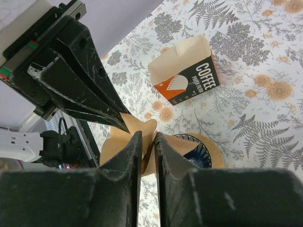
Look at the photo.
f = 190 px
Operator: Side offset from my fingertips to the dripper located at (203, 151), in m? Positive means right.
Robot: +0.095
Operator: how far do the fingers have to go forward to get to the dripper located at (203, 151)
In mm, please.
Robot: 70
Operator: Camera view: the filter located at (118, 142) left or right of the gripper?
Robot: left
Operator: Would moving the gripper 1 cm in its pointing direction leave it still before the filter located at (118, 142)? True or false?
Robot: True.
